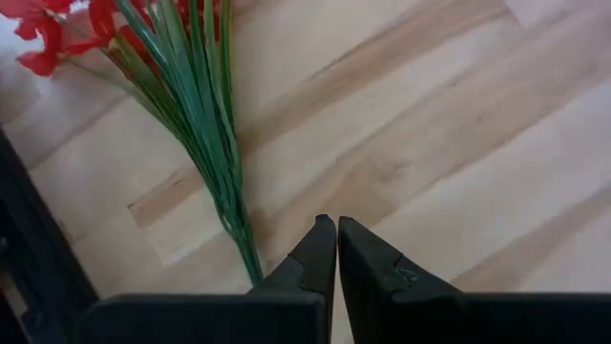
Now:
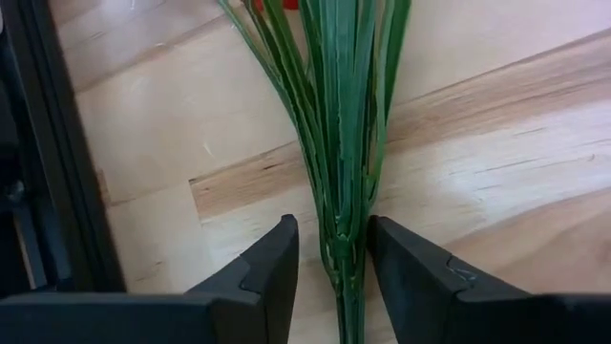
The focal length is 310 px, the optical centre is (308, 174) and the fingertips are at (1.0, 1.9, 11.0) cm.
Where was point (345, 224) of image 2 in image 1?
[227, 200]
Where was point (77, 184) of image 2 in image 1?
[45, 232]
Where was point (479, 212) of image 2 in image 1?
[305, 174]
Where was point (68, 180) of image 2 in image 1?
[37, 230]
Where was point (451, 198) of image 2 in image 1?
[287, 170]
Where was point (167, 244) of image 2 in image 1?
[123, 254]
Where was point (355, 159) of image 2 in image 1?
[221, 160]
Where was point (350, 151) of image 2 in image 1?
[216, 157]
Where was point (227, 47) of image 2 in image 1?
[131, 112]
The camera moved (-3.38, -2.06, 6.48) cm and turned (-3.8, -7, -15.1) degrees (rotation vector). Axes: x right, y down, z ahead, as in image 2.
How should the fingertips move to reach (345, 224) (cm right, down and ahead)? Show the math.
In image 1: (227, 200)
Lens distortion: small
Corrected for the turn = (227, 200) rotated by (3.8, 7, 15.1) degrees = (265, 163)
Disparity in x = 265 - 345 = -80 px
Pixels from centre = 265 - 308 = -43 px
Depth = (focal length * move right - pixels from centre * move ahead) / disparity = (310 * (-3.38) - (-43) * 6.48) / (-80) = (-1047.8 - (-278.64)) / (-80) = -769.16 / (-80) = 9.6 cm
Right of the camera = (x - centre x) * depth / focal length = (345 - 308) * 9.6 / 310 = 1.1 cm
Down from the camera = (y - centre y) * depth / focal length = (224 - 174) * 9.6 / 310 = 1.5 cm
From the fingertips = (right, down, depth) - fingertips = (1.1, 1.5, 9.6) - (1.0, 1.9, 11.0) = (0.1, -0.4, -1.4) cm
Between the fingers? yes
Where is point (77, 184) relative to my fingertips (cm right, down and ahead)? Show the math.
In image 1: (45, 232)
Lens distortion: small
Corrected for the turn = (45, 232) rotated by (3.8, 7, 15.1) degrees = (102, 148)
Disparity in y = 148 - 184 = -36 px
Pixels from centre = 148 - 174 = -26 px
Depth = (focal length * move down - pixels from centre * move ahead) / disparity = (310 * (-2.06) - (-26) * 6.48) / (-36) = (-638.6 - (-168.48)) / (-36) = -470.12 / (-36) = 13.1 cm
Right of the camera = (x - centre x) * depth / focal length = (77 - 308) * 13.1 / 310 = -9.8 cm
Down from the camera = (y - centre y) * depth / focal length = (184 - 174) * 13.1 / 310 = 0.4 cm
From the fingertips = (right, down, depth) - fingertips = (-9.8, 0.4, 13.1) - (1.0, 1.9, 11.0) = (-10.8, -1.5, 2.1) cm
Between the fingers? no
